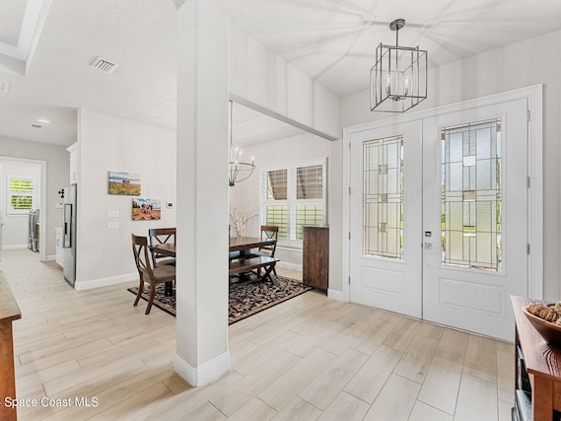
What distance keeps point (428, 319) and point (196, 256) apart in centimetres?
275

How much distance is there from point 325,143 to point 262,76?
2781 millimetres

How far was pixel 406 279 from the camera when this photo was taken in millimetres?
3203

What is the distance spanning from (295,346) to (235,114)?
13.4 ft

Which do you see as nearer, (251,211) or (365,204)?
(365,204)

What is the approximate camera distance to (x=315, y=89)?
341 centimetres

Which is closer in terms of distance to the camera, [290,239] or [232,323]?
[232,323]

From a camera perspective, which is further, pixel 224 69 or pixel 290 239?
pixel 290 239

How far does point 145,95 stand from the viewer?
3.80 m

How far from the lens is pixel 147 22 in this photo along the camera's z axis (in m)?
2.35

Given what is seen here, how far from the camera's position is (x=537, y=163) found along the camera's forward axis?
2445 millimetres

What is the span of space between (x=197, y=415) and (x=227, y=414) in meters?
0.18

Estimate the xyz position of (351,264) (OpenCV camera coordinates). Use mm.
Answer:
(995, 757, 3692)

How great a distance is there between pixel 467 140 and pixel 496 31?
99 cm

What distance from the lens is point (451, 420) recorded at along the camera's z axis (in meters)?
1.65

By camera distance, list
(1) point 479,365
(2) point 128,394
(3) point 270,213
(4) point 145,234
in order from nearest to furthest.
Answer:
1. (2) point 128,394
2. (1) point 479,365
3. (4) point 145,234
4. (3) point 270,213

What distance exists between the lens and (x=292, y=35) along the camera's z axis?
252 centimetres

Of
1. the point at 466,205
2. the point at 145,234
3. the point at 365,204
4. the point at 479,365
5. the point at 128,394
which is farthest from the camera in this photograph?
the point at 145,234

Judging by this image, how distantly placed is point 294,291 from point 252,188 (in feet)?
10.3

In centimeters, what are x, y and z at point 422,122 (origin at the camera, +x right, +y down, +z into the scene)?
(167, -103, 310)

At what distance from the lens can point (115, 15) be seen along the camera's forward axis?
2.25 metres

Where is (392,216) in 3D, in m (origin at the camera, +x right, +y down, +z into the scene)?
(1.42, 0.07, 3.32)

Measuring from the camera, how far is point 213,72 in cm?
202
